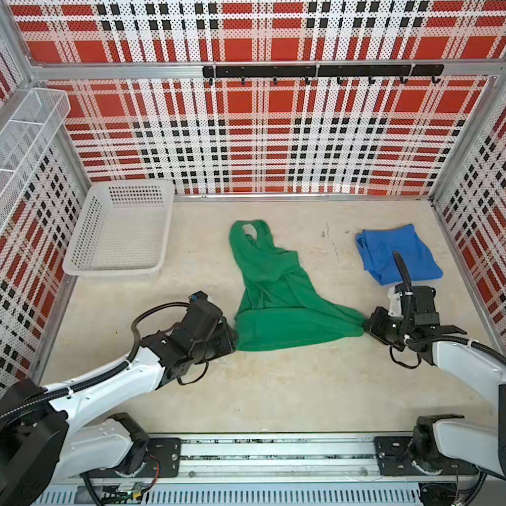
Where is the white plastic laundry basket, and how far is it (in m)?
(121, 228), 1.152 m
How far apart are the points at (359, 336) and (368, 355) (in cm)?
4.9
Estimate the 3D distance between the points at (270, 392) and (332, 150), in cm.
74.0
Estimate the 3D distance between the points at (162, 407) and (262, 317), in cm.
31.0
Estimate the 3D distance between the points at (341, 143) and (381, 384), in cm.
69.8
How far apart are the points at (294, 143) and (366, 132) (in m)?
0.219
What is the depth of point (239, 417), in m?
0.807
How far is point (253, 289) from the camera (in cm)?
99.1
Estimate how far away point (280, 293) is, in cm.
98.2
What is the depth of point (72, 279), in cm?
105.6
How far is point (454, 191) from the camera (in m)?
1.176
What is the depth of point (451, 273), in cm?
103.6
